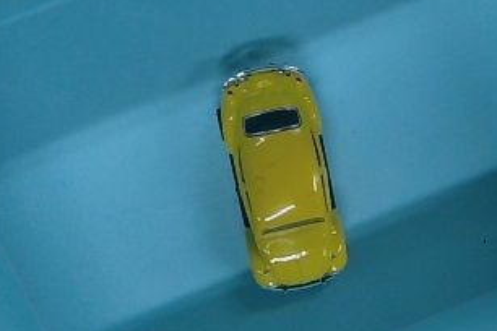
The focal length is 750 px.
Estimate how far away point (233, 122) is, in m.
0.34
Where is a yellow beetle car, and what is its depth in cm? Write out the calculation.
Position in the image: (270, 127)
Edges: (258, 68), (304, 286)
Size in the image = √((304 - 258)² + (286 - 68)²) = 223 px
Physical size ≈ 10.8 cm
Depth = focal length · physical size / size in the image = 750 · 10.8 / 223 = 36.3 cm
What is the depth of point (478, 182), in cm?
38.5
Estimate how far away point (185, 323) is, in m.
0.38
